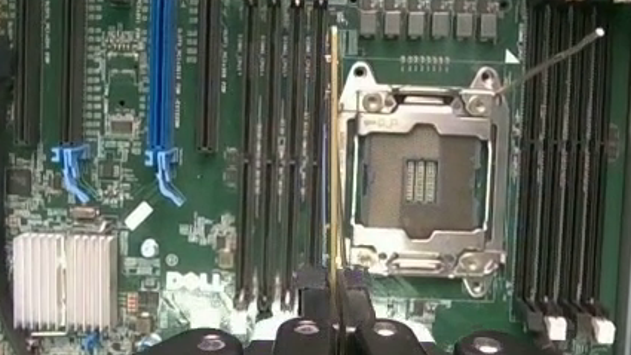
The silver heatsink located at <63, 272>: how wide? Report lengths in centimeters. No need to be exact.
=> Maybe 5 cm.
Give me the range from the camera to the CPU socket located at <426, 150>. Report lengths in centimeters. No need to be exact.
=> The CPU socket located at <426, 150> sits about 26 cm away.
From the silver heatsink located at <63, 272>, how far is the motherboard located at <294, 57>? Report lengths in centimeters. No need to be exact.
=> Close to 14 cm.
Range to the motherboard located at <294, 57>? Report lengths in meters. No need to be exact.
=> Close to 0.26 m.
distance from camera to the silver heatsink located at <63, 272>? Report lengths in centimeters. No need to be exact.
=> Maybe 26 cm.
